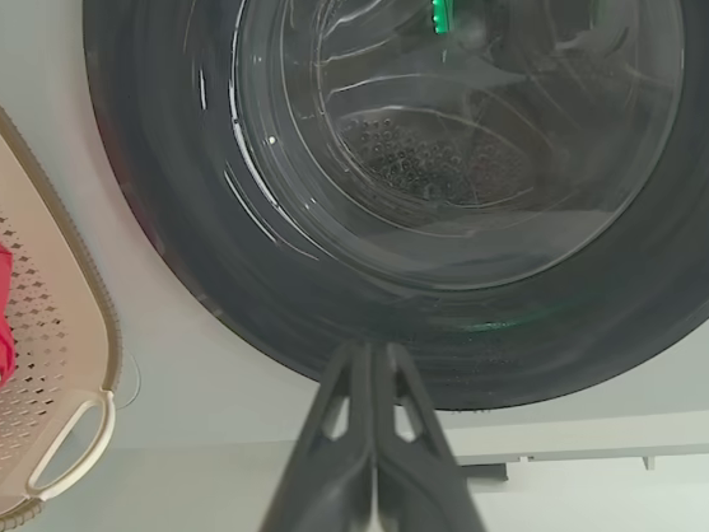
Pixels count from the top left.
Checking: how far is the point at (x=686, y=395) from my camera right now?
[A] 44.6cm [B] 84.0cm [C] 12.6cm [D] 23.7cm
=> [A] 44.6cm
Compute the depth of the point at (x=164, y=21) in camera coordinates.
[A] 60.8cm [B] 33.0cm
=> [B] 33.0cm
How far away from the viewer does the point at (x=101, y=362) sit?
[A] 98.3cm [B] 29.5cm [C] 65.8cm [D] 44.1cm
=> [D] 44.1cm
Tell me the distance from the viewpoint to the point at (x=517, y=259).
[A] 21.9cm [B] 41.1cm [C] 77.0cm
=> [B] 41.1cm
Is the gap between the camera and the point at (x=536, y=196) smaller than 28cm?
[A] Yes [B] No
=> [B] No
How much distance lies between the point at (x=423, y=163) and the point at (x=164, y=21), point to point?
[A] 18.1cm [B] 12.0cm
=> [A] 18.1cm
